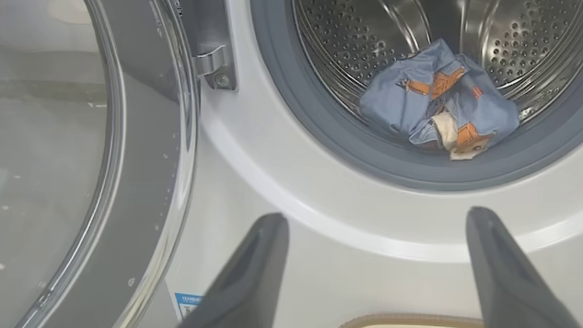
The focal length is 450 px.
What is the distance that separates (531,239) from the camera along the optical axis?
16.55 inches

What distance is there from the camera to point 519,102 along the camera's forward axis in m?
0.44

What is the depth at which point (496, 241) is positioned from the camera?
0.08 meters

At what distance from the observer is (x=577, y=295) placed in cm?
42.9

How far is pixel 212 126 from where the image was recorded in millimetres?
445

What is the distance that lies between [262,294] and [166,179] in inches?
7.70

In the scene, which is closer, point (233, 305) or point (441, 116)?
point (233, 305)

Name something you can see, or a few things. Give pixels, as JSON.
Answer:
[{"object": "grey-blue ring", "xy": [459, 171]}]

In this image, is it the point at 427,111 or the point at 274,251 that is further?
the point at 427,111

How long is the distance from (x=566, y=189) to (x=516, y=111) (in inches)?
3.68

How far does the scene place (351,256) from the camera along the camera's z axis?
47.4 cm

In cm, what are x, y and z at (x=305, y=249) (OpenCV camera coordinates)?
(1.7, 9.2, 48.2)

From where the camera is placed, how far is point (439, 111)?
452 millimetres

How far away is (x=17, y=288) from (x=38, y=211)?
0.04 m

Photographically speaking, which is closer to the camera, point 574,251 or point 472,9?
point 574,251

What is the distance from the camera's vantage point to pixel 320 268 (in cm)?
49.2

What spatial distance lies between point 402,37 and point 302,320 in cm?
45.5

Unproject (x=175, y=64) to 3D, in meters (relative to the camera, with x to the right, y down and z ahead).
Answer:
(-0.057, -0.051, 0.251)
